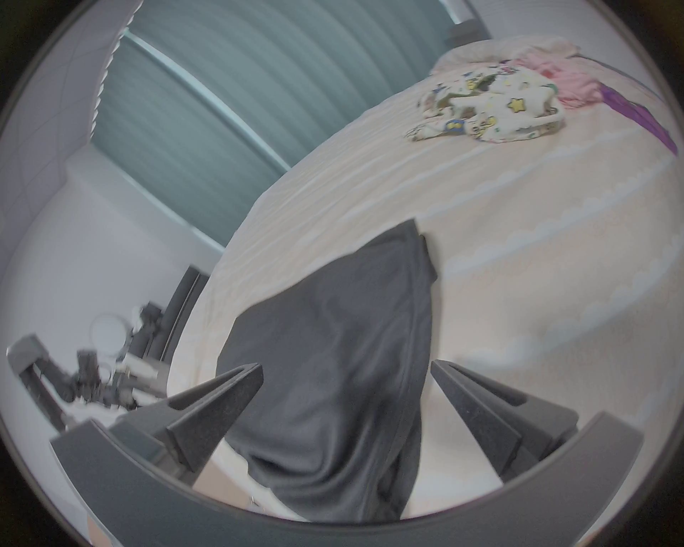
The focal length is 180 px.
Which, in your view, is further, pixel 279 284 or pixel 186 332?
pixel 186 332

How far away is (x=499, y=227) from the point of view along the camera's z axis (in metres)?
0.125

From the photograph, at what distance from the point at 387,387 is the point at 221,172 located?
6.922 feet

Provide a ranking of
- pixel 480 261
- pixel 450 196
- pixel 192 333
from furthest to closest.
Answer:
pixel 192 333 > pixel 450 196 > pixel 480 261

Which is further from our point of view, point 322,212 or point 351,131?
point 351,131

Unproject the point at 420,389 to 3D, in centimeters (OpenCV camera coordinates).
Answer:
(5.2, 7.6, 10.4)

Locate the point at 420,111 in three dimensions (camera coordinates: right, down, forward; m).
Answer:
(0.211, -0.435, 0.373)

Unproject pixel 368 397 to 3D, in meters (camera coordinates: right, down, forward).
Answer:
(0.019, 0.085, 0.113)

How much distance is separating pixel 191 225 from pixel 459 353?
286.9 centimetres

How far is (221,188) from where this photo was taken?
63.63 inches

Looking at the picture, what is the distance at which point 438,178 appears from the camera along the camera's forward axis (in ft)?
0.663

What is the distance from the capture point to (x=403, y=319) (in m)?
0.131

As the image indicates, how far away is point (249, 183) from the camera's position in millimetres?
1602

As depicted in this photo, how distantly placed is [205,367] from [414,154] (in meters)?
0.607

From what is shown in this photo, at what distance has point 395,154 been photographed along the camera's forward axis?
1.017 feet

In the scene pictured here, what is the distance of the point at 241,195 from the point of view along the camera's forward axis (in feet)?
5.585

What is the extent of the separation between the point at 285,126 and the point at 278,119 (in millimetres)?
86

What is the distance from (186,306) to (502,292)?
2.535 metres

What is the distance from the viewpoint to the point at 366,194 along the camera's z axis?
0.288 meters

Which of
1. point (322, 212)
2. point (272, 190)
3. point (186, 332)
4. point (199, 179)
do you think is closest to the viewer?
point (322, 212)

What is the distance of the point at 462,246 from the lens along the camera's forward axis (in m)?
0.142

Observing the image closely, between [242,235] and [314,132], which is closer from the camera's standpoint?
[242,235]

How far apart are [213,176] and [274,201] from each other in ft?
4.527
